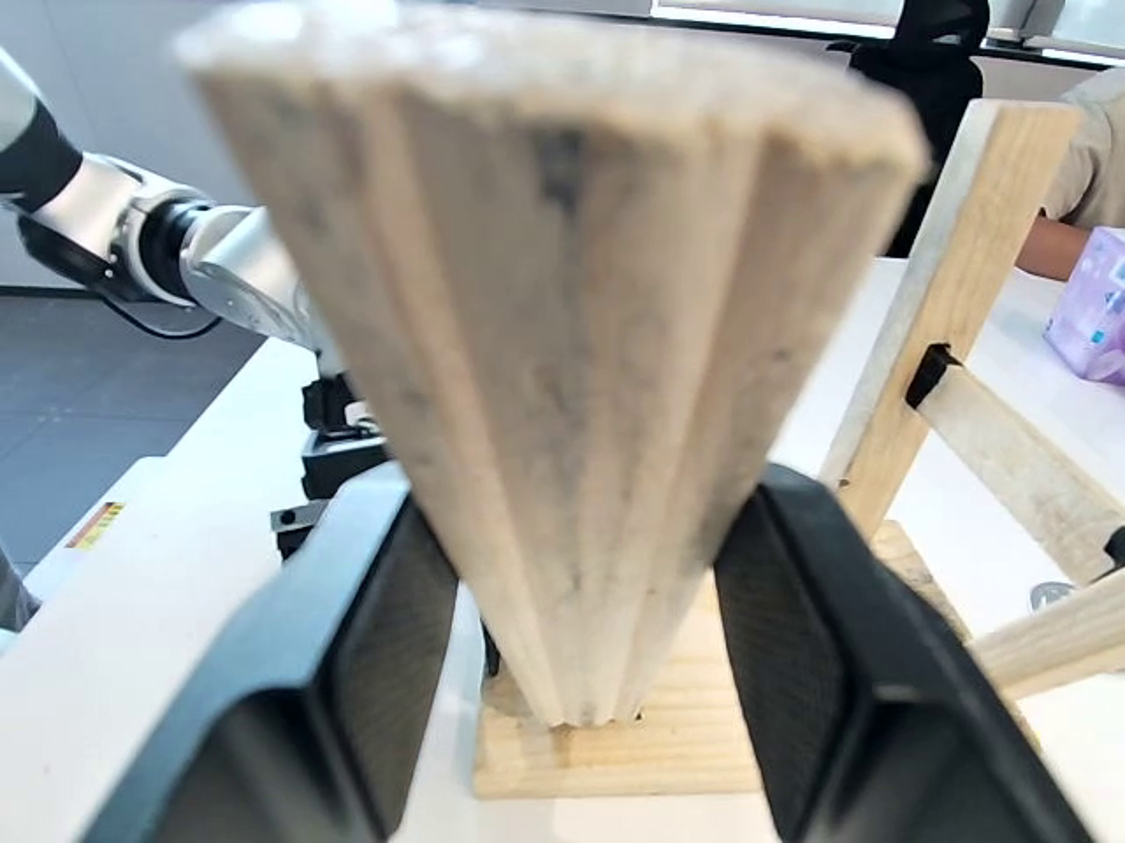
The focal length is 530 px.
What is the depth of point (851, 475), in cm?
25.5
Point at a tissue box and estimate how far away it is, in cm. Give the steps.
Position in the image: (1087, 324)
Edges: (1084, 252), (1084, 378)
Span in pixels = 378 − 252 = 126 px
True span ≈ 12.8 cm
Distance from the camera = focal length × true span / span in pixels = 530 × 12.8 / 126 = 53.8 cm
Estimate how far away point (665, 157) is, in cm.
4.3
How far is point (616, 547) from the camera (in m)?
0.074
